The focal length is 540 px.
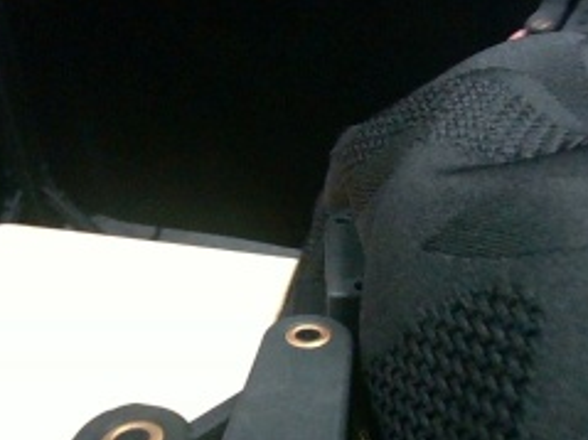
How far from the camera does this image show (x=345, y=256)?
0.099 metres

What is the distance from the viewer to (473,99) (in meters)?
0.084

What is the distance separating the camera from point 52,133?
1033 millimetres

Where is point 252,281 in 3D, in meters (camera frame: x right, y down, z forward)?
(-0.040, 0.061, 0.529)

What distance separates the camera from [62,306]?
0.501m

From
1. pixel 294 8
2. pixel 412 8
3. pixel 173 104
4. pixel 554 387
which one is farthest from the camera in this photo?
pixel 173 104

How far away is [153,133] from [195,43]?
0.184 m

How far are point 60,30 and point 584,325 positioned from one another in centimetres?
100.7

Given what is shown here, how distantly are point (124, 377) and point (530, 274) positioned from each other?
0.402 m

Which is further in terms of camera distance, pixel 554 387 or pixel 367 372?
pixel 367 372

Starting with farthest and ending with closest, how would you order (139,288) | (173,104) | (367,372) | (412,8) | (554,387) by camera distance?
(173,104), (412,8), (139,288), (367,372), (554,387)

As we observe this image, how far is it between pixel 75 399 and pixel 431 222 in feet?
1.276

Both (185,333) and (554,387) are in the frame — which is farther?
(185,333)

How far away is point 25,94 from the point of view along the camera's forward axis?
3.324 feet

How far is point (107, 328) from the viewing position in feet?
1.538

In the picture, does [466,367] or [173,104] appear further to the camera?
[173,104]

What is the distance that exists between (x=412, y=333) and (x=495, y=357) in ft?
0.042

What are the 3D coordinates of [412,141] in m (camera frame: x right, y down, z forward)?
(0.019, -0.013, 0.087)

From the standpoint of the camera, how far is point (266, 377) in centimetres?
7.3

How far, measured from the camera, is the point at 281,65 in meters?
0.765

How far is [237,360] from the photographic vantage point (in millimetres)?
426

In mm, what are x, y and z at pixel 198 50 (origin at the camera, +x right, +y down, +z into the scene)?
(-142, -254, 814)

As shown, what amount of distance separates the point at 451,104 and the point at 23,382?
42.4 centimetres
